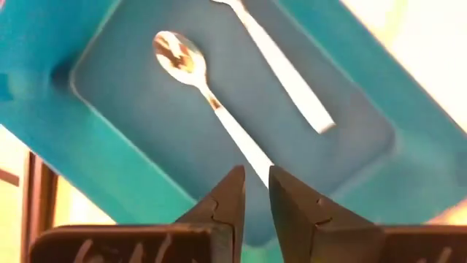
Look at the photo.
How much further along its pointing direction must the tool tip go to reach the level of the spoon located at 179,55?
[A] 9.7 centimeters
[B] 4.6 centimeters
[A] 9.7 centimeters
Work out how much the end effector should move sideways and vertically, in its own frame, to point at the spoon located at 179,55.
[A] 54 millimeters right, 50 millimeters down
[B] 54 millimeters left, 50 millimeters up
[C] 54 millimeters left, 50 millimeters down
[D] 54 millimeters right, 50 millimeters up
[B] 54 millimeters left, 50 millimeters up
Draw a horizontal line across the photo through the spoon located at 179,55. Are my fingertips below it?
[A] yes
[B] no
[A] yes
